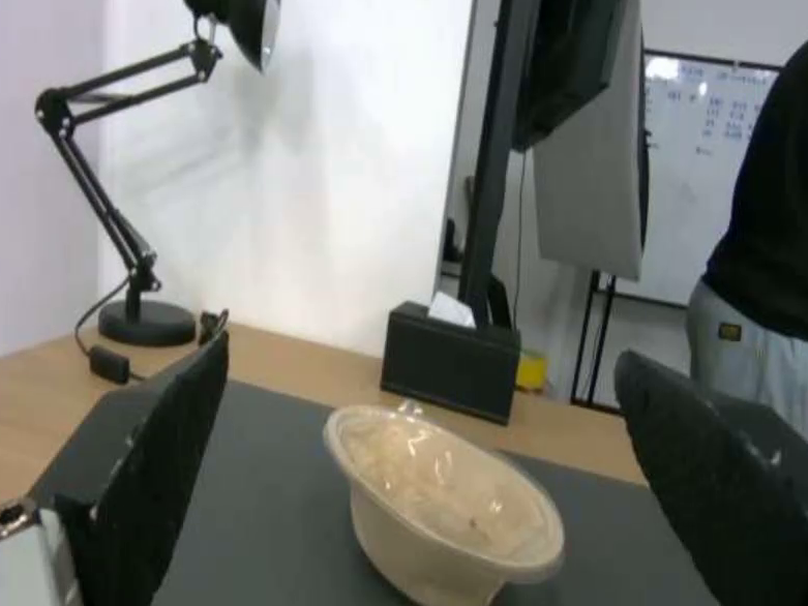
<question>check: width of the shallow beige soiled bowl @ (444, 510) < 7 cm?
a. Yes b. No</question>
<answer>b</answer>
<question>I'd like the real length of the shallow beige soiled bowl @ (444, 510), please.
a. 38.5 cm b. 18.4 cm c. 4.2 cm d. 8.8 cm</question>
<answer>b</answer>
